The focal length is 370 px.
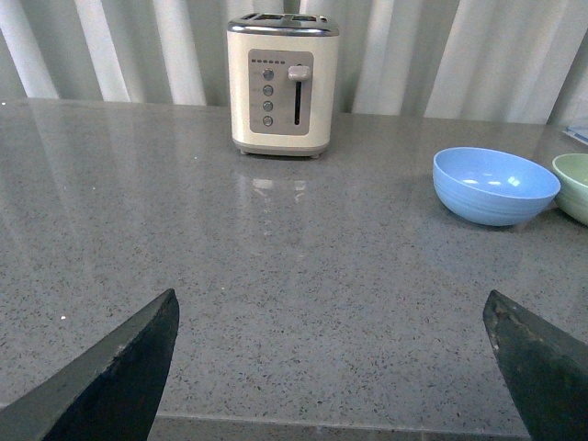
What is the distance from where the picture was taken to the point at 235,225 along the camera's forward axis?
400 millimetres

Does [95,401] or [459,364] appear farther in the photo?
[459,364]

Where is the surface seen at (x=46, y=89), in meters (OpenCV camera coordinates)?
(-0.555, -0.306, 0.815)

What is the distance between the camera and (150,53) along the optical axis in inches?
30.02

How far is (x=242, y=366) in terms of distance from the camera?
9.74 inches

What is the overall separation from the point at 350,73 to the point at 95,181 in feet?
1.774

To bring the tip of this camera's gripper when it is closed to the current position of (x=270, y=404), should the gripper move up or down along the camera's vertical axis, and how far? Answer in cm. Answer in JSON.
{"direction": "down", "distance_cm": 8.9}

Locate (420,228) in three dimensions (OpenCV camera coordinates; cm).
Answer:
(14.0, 0.3, 40.6)

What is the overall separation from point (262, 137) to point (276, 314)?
1.006 feet

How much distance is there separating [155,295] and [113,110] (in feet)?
1.983

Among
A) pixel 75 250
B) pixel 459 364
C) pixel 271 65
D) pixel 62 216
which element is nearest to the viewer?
pixel 459 364

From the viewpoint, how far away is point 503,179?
45.1 cm

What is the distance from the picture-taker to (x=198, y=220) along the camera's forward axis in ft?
1.335

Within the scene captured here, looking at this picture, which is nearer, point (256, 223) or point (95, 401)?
point (95, 401)

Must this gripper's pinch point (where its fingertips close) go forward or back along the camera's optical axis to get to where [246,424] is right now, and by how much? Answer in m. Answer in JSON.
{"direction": "forward", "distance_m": 0.112}

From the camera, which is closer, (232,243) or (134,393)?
(134,393)

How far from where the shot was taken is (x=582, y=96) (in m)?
0.749

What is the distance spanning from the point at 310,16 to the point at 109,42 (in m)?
0.402

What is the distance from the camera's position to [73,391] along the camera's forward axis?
63mm

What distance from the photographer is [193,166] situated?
1.735 ft

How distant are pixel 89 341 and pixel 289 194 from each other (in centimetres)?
27.8

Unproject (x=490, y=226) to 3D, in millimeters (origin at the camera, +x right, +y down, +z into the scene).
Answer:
(224, 1, 415)

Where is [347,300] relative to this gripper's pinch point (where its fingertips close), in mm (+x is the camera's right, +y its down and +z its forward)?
(36, 41, 203)

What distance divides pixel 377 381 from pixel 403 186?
31.2 cm

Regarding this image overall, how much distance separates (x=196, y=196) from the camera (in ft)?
1.494

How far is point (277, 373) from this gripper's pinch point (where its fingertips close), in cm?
16.2

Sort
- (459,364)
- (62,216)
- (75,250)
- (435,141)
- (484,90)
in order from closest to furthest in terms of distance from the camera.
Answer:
(459,364), (75,250), (62,216), (435,141), (484,90)
